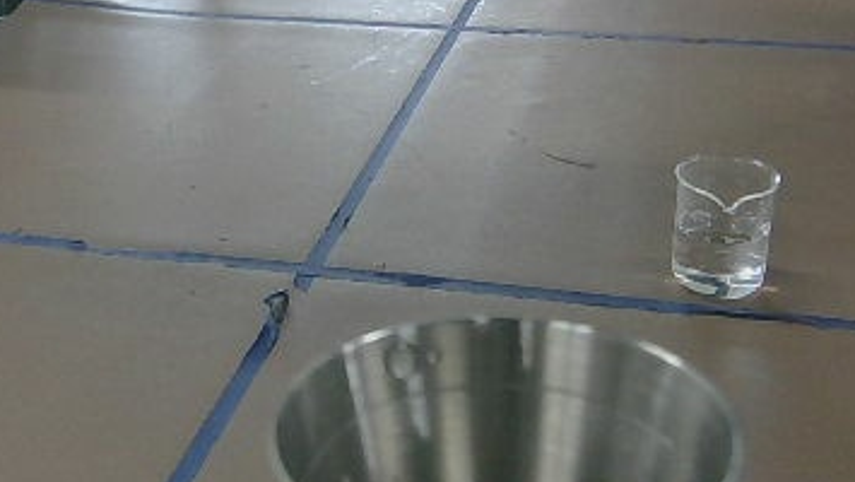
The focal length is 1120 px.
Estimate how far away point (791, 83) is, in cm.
81.4
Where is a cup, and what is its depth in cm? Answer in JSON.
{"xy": [726, 196], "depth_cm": 55.7}
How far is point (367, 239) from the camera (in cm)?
62.1
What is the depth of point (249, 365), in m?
0.52
